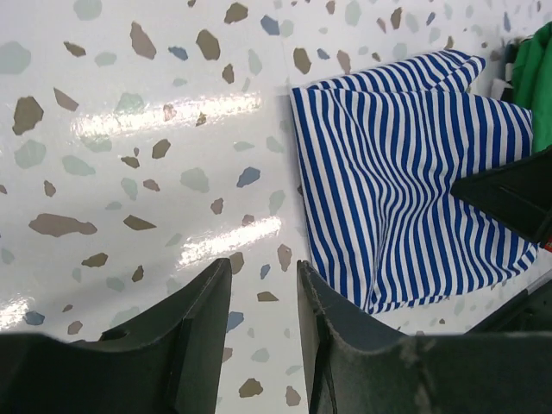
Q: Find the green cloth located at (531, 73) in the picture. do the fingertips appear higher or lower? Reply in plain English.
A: The fingertips are lower in the picture.
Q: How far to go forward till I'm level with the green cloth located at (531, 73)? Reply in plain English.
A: Roughly 24 cm.
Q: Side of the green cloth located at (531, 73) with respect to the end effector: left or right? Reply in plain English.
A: Right, no doubt.
